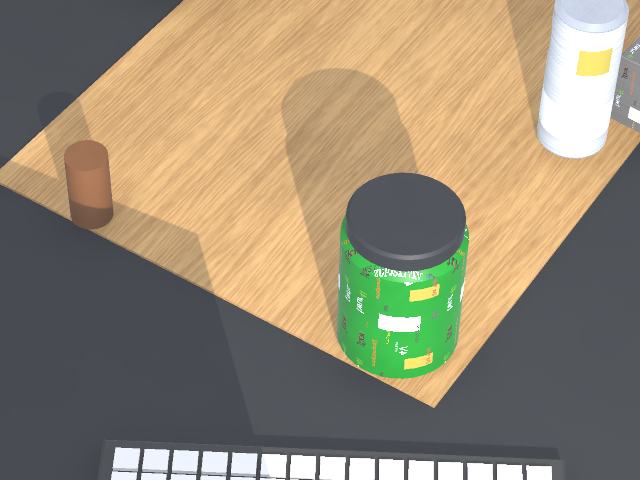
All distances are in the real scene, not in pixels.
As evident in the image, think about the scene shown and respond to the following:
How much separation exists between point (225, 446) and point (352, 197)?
182 millimetres

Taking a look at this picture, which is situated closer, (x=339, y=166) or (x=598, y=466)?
(x=598, y=466)

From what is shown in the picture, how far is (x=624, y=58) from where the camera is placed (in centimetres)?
142.5

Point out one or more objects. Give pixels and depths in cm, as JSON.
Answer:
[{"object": "can", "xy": [581, 75], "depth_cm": 137.5}]

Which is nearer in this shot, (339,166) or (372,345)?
(372,345)

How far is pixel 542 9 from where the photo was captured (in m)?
1.559

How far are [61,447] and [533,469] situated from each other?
0.309 m

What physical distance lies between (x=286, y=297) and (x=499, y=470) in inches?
8.30

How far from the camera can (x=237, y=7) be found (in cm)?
155.4

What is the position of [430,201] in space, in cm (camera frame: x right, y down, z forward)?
(7.2, -2.5, 123.8)

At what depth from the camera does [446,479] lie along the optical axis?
1.223 meters

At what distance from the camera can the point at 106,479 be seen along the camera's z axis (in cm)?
122.2

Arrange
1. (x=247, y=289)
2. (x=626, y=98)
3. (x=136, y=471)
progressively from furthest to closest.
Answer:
1. (x=626, y=98)
2. (x=247, y=289)
3. (x=136, y=471)

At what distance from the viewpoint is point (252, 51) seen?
4.982 ft

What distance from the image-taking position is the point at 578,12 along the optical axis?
4.437 ft

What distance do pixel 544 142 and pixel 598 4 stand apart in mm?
129

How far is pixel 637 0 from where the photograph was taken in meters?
1.569

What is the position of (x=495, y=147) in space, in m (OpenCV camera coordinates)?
(0.133, -0.070, 1.450)
